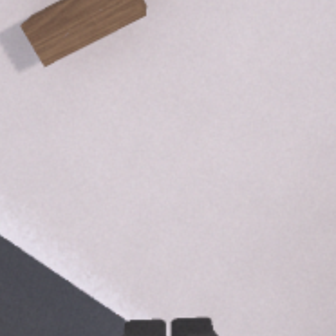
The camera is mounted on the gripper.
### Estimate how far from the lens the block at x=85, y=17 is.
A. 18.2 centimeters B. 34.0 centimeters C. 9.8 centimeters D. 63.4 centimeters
B. 34.0 centimeters

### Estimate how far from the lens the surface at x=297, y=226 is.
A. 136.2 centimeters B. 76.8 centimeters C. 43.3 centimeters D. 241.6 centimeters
C. 43.3 centimeters

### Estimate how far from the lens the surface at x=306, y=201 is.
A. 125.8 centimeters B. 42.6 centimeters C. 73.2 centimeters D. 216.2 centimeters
B. 42.6 centimeters

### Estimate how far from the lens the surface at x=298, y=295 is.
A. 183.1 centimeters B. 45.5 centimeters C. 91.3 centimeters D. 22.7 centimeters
B. 45.5 centimeters

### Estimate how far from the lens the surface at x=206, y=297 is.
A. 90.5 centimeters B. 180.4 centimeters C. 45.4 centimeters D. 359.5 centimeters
C. 45.4 centimeters

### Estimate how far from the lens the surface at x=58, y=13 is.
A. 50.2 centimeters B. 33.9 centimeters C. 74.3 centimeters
B. 33.9 centimeters

